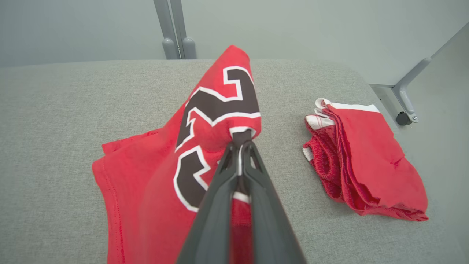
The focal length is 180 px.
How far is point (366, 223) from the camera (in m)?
0.232
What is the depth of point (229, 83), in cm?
10.8
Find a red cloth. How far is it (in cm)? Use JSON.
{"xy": [368, 176], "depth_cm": 20.5}
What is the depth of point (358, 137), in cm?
23.2
